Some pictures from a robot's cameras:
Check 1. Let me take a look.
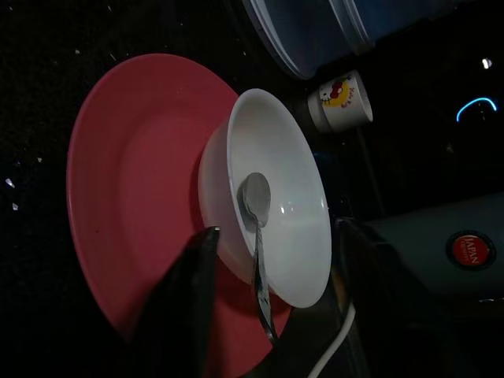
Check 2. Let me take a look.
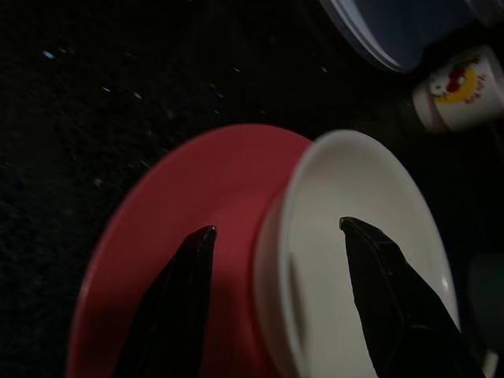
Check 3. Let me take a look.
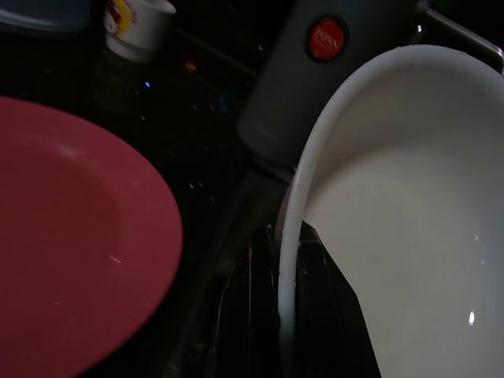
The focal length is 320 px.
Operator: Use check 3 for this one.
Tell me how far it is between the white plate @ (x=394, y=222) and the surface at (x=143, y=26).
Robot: ~0.44 metres
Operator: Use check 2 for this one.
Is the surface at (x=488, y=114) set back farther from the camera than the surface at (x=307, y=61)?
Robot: yes
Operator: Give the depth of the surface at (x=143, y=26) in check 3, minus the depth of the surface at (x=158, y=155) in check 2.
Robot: 0.29 metres
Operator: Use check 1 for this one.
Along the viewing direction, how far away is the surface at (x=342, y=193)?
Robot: ~0.55 metres
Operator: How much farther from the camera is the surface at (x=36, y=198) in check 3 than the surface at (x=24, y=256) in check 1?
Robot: 0.10 metres
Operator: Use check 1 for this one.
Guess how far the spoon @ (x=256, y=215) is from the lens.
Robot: ~0.24 metres
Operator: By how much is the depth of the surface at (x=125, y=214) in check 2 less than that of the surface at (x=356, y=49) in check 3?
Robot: 0.24 metres
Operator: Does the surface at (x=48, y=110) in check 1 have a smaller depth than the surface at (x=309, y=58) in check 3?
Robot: yes
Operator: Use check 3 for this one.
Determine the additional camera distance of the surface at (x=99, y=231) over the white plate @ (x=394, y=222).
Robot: ~0.09 metres
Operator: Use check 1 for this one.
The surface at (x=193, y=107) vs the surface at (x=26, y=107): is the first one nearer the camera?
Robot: no
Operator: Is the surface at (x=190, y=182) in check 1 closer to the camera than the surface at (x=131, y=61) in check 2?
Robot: no
